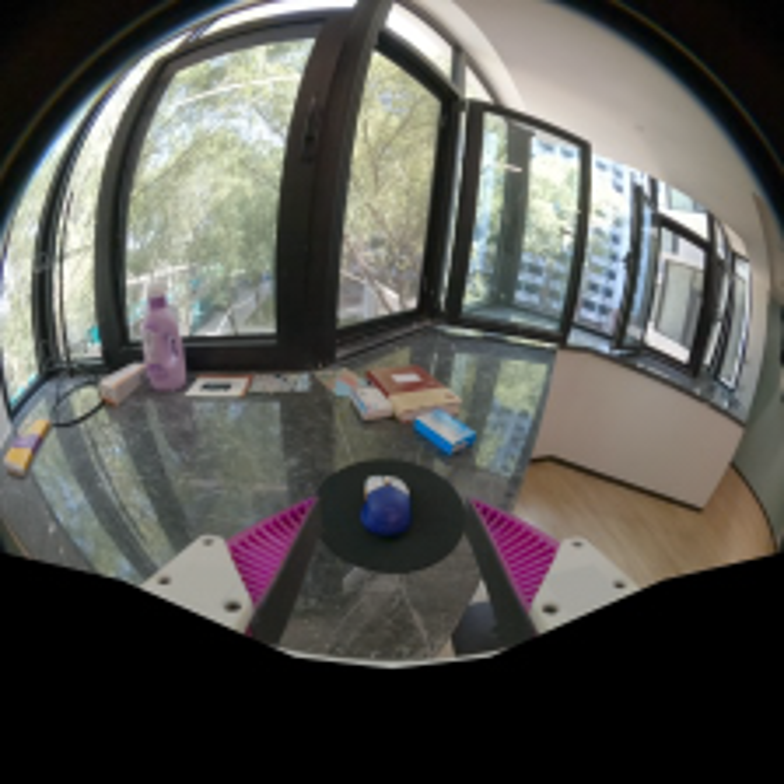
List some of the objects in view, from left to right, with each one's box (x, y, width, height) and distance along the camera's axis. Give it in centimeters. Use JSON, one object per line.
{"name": "purple plastic bottle", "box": [140, 280, 46, 112], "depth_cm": 55.9}
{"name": "white card", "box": [186, 378, 62, 21], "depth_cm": 66.5}
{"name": "black round mat", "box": [318, 458, 148, 116], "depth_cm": 39.7}
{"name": "blue and white ball", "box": [360, 476, 50, 60], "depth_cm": 37.8}
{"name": "blue box", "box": [413, 410, 63, 45], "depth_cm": 57.0}

